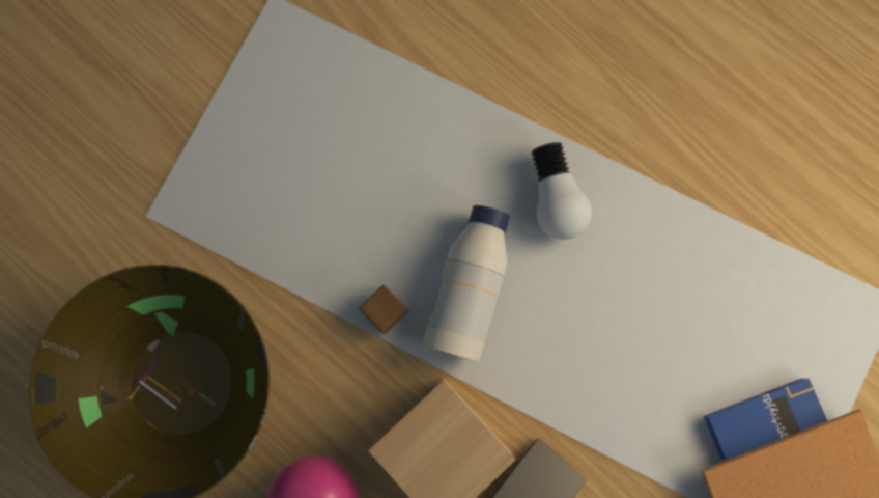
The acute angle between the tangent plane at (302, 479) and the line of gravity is 51 degrees.
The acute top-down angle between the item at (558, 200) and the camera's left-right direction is 76 degrees.
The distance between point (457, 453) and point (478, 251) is 14.6 centimeters.
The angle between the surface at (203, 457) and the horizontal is 54 degrees.
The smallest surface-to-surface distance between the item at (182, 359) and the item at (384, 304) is 7.8 centimeters.
